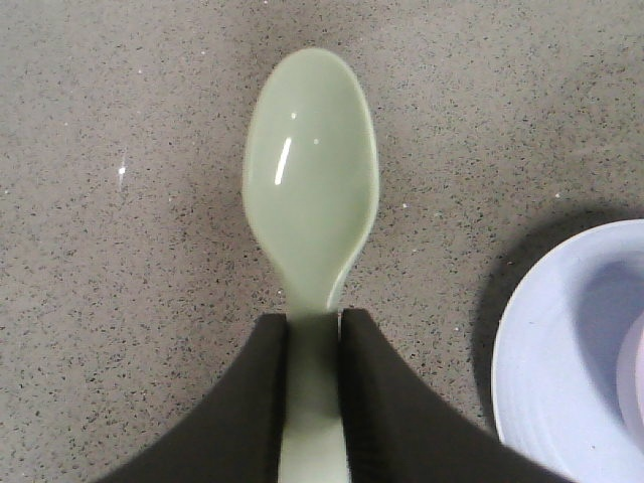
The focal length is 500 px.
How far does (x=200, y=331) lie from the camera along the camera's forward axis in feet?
1.102

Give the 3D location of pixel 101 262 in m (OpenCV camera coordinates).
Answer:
(-0.147, 0.031, 0.352)

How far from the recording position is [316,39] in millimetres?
404

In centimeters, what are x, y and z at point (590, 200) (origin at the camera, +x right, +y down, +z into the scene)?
(20.1, -1.3, 35.8)

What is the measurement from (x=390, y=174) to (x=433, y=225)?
49mm

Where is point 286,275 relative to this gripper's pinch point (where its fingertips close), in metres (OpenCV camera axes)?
(-0.006, -0.016, 0.005)

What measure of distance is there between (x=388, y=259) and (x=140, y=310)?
17.5 centimetres

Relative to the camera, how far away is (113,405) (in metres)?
0.323

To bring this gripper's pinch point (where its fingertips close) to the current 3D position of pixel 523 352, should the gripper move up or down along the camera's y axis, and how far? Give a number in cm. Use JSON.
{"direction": "down", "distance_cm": 5.4}

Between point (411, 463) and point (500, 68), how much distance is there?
1.271 ft

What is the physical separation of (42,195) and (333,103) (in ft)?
1.008

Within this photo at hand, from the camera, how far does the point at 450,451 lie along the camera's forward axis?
2.54 inches

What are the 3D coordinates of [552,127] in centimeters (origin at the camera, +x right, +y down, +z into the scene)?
(18.3, -6.9, 37.6)

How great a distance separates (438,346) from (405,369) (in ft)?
0.848

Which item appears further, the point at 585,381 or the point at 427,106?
the point at 427,106

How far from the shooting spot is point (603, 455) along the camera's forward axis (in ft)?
0.982

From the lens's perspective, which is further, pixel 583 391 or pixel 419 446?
pixel 583 391

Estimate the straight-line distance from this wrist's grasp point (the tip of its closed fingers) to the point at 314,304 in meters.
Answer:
0.009

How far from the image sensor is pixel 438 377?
0.324 m

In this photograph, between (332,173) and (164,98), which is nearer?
(332,173)

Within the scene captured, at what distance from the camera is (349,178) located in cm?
13.3

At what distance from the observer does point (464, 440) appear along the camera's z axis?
68 millimetres

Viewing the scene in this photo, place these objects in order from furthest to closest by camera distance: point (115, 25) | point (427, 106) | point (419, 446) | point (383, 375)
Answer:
point (115, 25), point (427, 106), point (383, 375), point (419, 446)

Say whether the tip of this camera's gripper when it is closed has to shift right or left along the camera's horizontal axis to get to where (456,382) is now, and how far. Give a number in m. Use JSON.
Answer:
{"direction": "right", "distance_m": 0.095}

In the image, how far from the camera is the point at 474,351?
1.075 ft

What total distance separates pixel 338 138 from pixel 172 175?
261 millimetres

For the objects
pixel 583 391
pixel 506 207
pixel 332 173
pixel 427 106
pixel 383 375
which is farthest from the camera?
pixel 427 106
